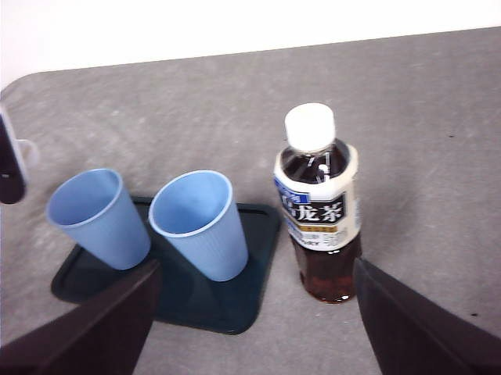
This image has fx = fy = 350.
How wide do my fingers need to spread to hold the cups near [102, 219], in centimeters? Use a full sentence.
To fit around the cups near [102, 219], the fingers should spread 7.5 centimeters.
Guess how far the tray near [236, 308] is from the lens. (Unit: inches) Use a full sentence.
The distance between the lens and the tray near [236, 308] is 14.3 inches.
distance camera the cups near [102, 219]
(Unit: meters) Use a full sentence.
The cups near [102, 219] is at a depth of 0.355 meters.
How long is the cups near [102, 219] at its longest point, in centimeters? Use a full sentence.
In the real world, the longest dimension of the cups near [102, 219] is about 12.2 centimeters.
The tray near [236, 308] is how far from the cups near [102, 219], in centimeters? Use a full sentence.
The vector from the cups near [102, 219] to the tray near [236, 308] has a length of 16.2 centimeters.
